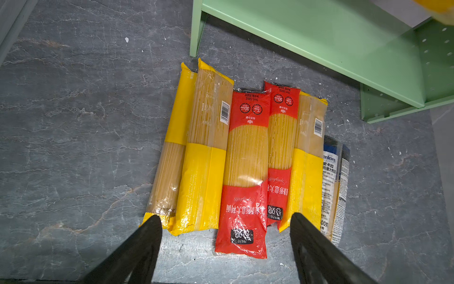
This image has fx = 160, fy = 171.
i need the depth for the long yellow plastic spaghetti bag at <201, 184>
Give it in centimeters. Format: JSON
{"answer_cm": 24.9}
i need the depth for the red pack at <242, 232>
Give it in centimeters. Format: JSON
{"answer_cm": 26.3}
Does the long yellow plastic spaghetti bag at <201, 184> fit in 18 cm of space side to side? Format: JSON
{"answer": true}
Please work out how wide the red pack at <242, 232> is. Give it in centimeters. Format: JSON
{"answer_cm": 7.8}
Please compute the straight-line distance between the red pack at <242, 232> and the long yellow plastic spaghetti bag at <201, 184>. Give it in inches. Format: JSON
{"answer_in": 4.0}
